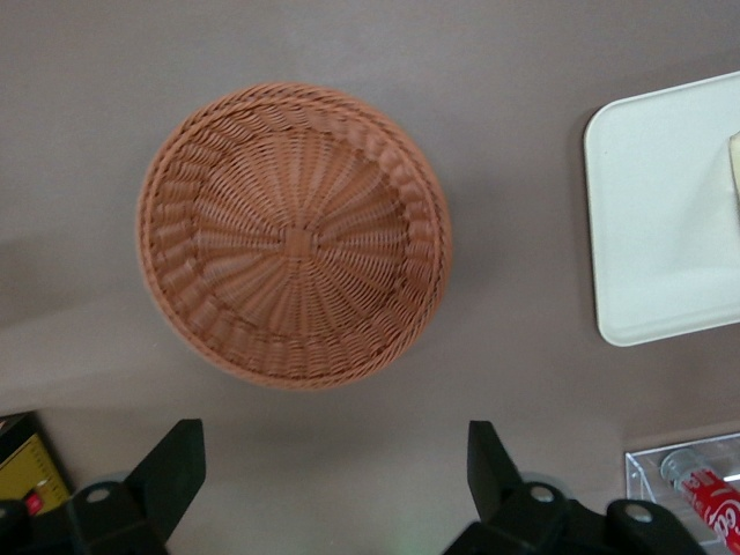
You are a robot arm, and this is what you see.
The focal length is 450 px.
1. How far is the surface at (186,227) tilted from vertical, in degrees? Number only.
36
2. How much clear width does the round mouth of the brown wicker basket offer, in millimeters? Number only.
271
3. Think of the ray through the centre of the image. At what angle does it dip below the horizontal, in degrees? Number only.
72
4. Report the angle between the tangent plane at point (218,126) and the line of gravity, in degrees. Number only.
33
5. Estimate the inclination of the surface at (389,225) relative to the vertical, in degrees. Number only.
84
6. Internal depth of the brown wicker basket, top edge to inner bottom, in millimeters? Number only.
48
